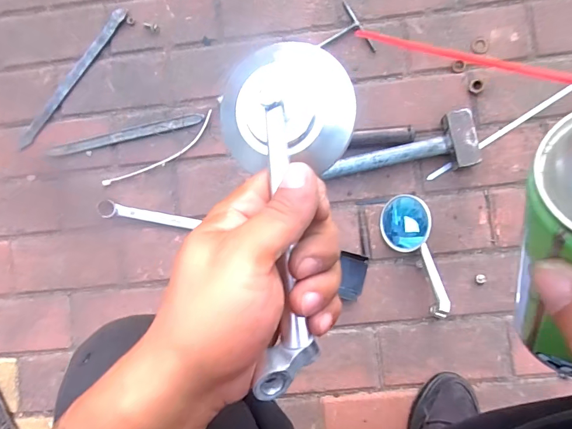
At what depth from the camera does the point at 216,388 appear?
0.176 metres

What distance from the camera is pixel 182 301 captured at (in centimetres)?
16.3

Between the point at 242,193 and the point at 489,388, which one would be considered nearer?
the point at 242,193

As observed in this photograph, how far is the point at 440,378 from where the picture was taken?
1.915 ft

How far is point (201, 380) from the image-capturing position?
0.163 metres

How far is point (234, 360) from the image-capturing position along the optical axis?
16.1 centimetres

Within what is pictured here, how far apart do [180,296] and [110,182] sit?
55.8cm

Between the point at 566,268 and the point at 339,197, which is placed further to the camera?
the point at 339,197

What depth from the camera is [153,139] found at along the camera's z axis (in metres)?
0.648

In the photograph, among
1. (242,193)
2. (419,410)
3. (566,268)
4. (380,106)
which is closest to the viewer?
(566,268)

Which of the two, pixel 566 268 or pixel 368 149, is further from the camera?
pixel 368 149

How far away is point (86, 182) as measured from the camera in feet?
2.161

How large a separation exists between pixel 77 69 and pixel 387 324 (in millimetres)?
681

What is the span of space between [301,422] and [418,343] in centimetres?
22.4

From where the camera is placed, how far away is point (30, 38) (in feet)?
2.182

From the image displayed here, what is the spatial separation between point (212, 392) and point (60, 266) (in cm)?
58.9

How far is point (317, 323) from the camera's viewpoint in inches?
7.82

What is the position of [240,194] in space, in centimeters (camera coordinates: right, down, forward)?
(-2.4, -1.1, 20.4)

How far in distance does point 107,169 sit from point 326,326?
58.0 centimetres

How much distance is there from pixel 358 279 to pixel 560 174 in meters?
0.501

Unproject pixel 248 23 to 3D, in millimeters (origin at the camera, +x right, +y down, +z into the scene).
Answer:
(-65, -331, 667)

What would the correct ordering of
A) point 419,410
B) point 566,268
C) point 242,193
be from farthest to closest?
point 419,410, point 242,193, point 566,268

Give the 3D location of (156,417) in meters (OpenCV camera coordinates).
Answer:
(-0.055, 0.086, 0.164)
